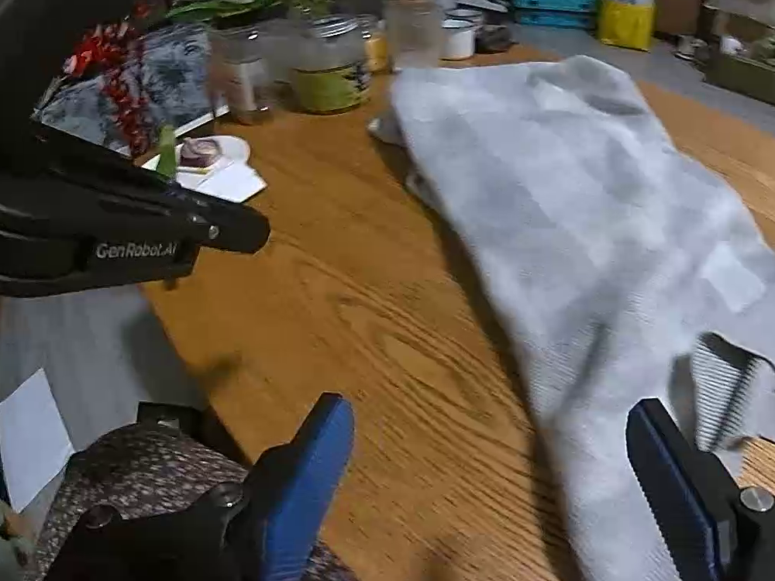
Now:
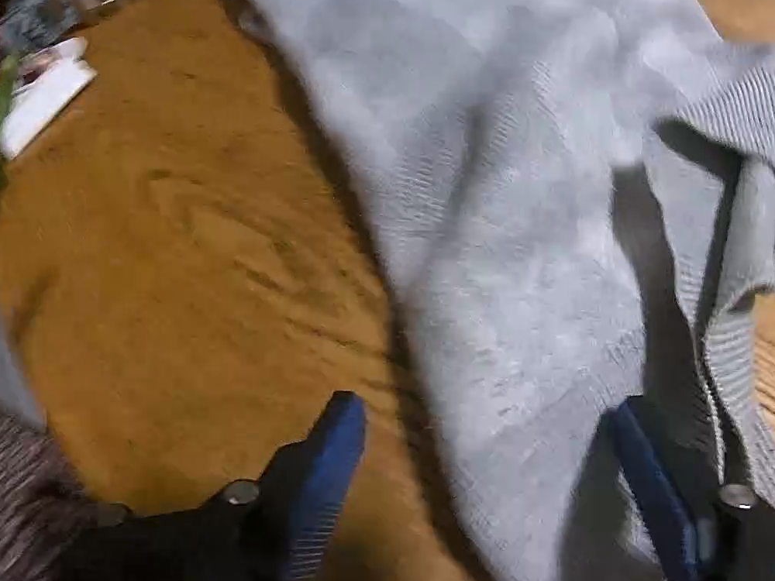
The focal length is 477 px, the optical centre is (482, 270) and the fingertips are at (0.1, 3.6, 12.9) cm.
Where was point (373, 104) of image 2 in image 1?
[527, 294]
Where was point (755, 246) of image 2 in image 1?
[749, 412]
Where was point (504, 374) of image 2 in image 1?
[606, 470]
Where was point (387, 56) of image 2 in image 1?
[534, 256]
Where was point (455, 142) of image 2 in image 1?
[584, 338]
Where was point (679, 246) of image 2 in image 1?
[702, 409]
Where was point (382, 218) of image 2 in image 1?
[534, 375]
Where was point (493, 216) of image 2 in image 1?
[606, 387]
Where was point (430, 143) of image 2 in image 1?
[567, 333]
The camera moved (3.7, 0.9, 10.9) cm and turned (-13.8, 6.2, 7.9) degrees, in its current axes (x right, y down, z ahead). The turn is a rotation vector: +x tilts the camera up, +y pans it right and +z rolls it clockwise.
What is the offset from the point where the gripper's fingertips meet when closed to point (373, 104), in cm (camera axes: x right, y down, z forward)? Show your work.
Match in image 1: (527, 294)
Lens distortion: small
With the camera's turn undone = (527, 294) rotated by (13.8, -6.2, -7.9) degrees = (470, 175)
Disparity in x = 470 - 373 = 97 px
Pixels from centre = 470 - 482 = -12 px
Depth = (focal length · move right - pixels from centre · move ahead) / disparity = (477 · 3.7 - (-12) · 10.9) / 97 = (1764.9 - (-130.8)) / 97 = 1895.7 / 97 = 19.5 cm
Right of the camera ≈ -4.8 cm
Down from the camera ≈ -7.3 cm
From the fingertips = (right, down, depth) - fingertips = (-4.8, -7.3, 19.5) - (0.1, 3.6, 12.9) = (-4.9, -10.9, 6.6) cm
Between the fingers? no
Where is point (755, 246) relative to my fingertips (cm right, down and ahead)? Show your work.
Match in image 1: (749, 412)
Lens distortion: too large to triangulate
Estimated depth ≈ 14.9 cm
Right of the camera ≈ 9.7 cm
Down from the camera ≈ -0.9 cm
From the fingertips = (right, down, depth) - fingertips = (9.7, -0.9, 14.9) - (0.1, 3.6, 12.9) = (9.6, -4.5, 2.0) cm
Between the fingers? no
